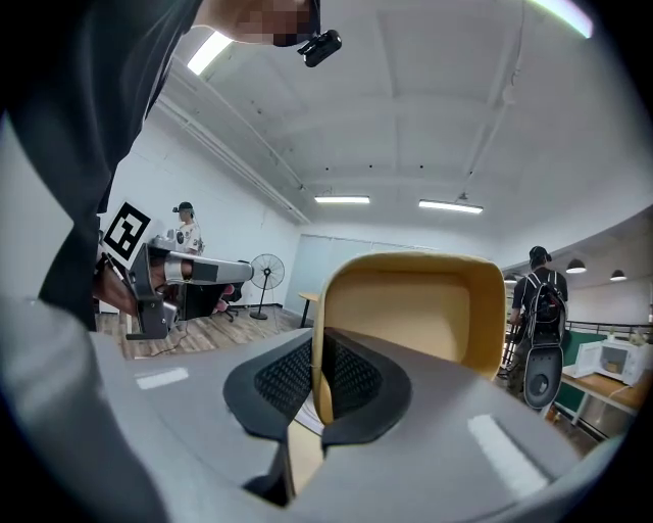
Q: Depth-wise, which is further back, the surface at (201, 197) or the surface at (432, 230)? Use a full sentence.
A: Ranking the surface at (201, 197) and the surface at (432, 230) by depth, the farther comes out as the surface at (432, 230).
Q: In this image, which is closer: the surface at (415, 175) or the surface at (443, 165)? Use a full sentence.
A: Between the surface at (415, 175) and the surface at (443, 165), the one more in the foreground is the surface at (443, 165).
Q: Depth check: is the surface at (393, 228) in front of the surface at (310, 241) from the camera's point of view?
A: Yes
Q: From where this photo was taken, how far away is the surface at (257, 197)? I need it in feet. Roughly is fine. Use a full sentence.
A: As far as I can tell, the surface at (257, 197) is 11 feet from the camera.
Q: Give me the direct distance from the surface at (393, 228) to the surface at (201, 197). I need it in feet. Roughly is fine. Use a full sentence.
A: A straight line from the surface at (393, 228) to the surface at (201, 197) would be 15 feet long.
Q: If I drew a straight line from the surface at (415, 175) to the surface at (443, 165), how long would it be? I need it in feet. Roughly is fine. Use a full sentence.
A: The Euclidean distance from the surface at (415, 175) to the surface at (443, 165) measures 2 feet.
